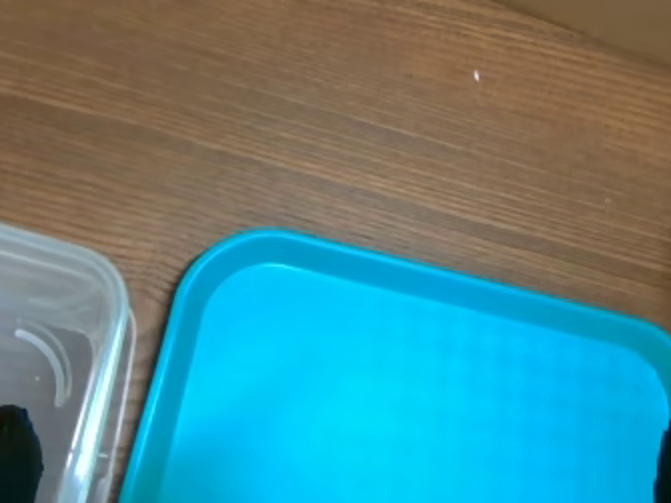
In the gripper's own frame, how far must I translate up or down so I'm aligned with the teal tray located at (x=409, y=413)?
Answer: Down by 7 inches
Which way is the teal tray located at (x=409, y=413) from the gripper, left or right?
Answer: Right
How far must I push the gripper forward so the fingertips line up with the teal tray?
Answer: 7 inches
